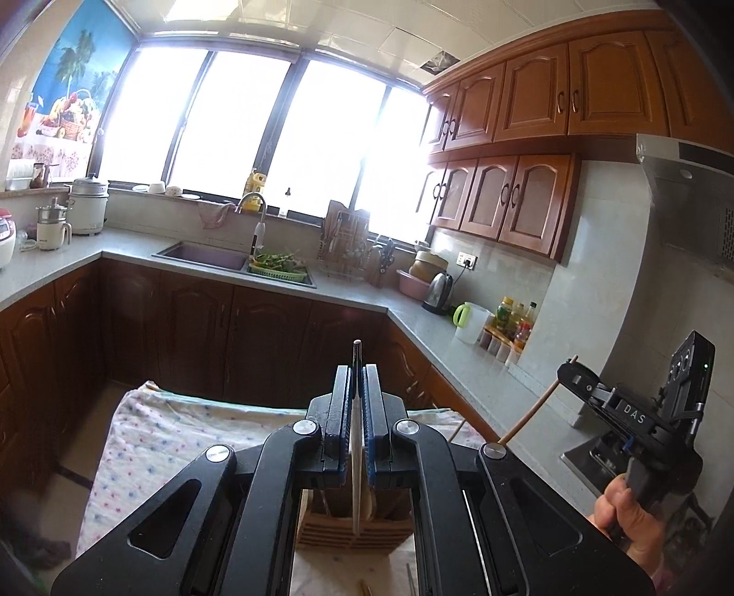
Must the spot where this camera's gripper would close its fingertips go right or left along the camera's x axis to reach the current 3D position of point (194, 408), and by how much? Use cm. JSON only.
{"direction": "left", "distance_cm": 30.3}

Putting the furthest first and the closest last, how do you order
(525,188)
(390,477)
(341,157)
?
1. (341,157)
2. (525,188)
3. (390,477)

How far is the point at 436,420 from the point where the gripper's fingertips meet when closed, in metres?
0.617

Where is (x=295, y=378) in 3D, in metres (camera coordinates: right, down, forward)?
(-0.291, 0.390, 1.380)

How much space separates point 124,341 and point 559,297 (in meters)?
1.911

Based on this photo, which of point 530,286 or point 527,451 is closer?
point 527,451

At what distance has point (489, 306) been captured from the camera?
143.7 cm

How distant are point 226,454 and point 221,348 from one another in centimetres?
131.8

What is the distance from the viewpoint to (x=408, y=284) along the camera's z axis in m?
1.715

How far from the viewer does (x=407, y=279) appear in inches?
67.73

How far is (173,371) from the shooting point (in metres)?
1.192

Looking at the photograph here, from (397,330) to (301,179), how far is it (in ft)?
3.955

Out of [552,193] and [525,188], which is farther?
[525,188]

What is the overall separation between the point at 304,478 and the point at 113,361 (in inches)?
64.33

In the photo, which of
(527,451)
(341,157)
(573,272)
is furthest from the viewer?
(341,157)

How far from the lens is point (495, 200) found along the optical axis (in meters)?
1.130

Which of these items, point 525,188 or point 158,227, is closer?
point 525,188

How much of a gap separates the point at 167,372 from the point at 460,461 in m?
1.520

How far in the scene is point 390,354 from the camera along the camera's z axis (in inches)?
49.27

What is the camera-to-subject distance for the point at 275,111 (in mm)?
1546

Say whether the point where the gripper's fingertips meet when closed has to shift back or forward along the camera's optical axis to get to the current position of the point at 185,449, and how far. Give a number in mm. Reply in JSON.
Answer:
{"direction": "forward", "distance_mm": 231}

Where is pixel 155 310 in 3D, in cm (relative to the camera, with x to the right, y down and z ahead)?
(-90.9, 4.4, 107.4)

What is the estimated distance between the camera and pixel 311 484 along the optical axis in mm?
65

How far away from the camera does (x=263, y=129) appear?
5.201 feet

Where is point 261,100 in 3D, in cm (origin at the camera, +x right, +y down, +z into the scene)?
(-62.3, -136.6, 150.5)

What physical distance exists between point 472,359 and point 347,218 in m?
1.021

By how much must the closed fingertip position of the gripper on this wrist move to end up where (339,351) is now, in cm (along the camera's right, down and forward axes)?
(-6.6, 21.6, 125.3)
